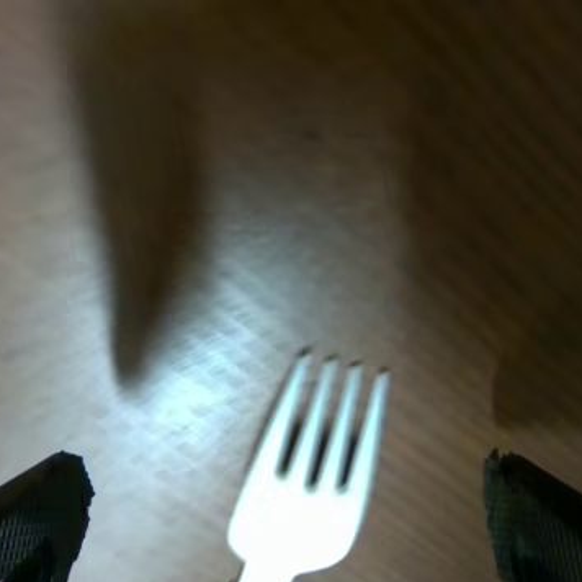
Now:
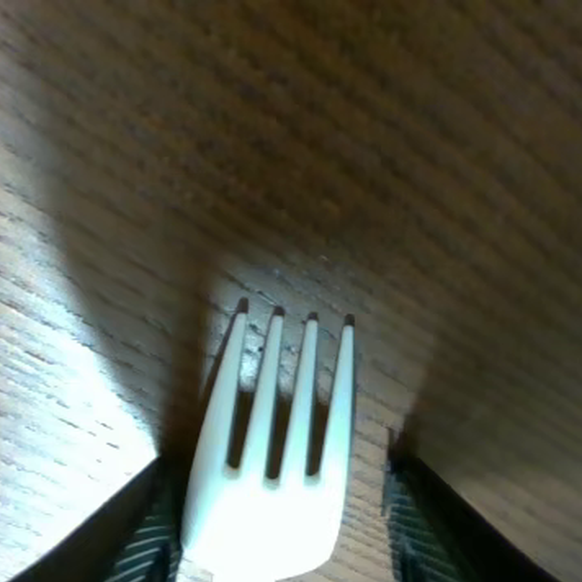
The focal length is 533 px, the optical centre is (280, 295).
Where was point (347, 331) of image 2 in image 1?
[381, 377]
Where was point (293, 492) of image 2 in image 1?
[322, 500]
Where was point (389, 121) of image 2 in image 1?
[427, 230]
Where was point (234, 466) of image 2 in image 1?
[281, 474]
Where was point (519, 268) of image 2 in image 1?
[512, 342]
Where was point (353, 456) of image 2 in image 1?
[370, 478]
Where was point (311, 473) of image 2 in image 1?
[342, 484]
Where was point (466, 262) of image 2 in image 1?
[473, 333]
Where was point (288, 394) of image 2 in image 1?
[328, 421]
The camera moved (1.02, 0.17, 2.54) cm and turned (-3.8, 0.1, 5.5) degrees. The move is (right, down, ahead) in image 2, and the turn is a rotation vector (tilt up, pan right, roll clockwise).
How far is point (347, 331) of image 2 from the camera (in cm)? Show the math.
Same point in image 1: (381, 377)
Lens distortion: small
With the camera's turn undone = (381, 377) rotated by (3.8, -0.1, -5.5) degrees = (385, 331)
Disparity in x = 385 − 347 = 38 px
Pixels from centre = 385 − 280 = 105 px
Depth = (focal length × move right − pixels from centre × move ahead) / disparity = (533 × 1.02 − 105 × 2.54) / 38 = (543.66 − 266.7) / 38 = 276.96 / 38 = 7.3 cm
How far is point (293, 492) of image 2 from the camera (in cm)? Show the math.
Same point in image 1: (322, 500)
Lens distortion: small
With the camera's turn undone = (322, 500) rotated by (3.8, -0.1, -5.5) degrees = (337, 456)
Disparity in x = 337 − 293 = 44 px
Pixels from centre = 337 − 280 = 57 px
Depth = (focal length × move right − pixels from centre × move ahead) / disparity = (533 × 1.02 − 57 × 2.54) / 44 = (543.66 − 144.78) / 44 = 398.88 / 44 = 9.1 cm
